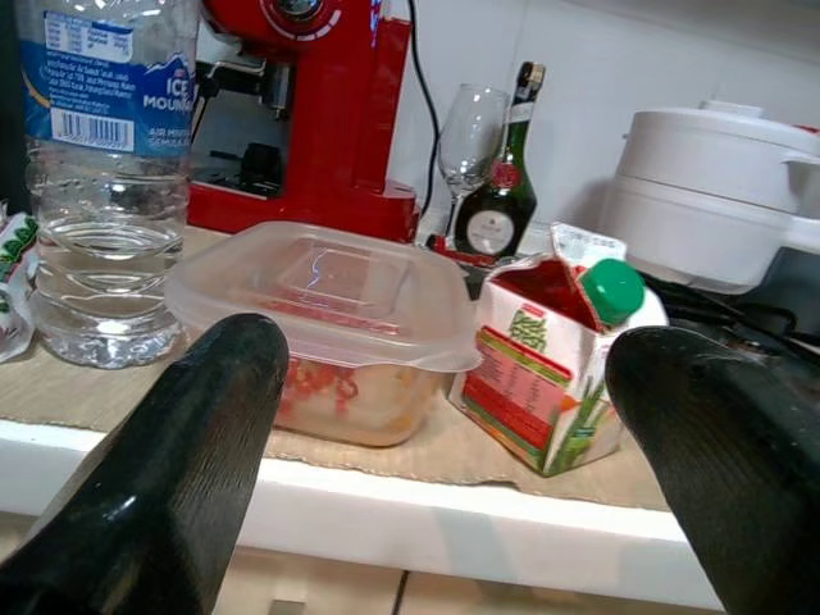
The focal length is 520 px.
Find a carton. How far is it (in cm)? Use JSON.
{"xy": [536, 393], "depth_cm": 23.4}
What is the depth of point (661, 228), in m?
0.544
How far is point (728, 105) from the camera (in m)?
0.534
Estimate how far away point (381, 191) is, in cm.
54.7
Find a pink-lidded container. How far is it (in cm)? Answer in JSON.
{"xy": [365, 352], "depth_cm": 19.3}
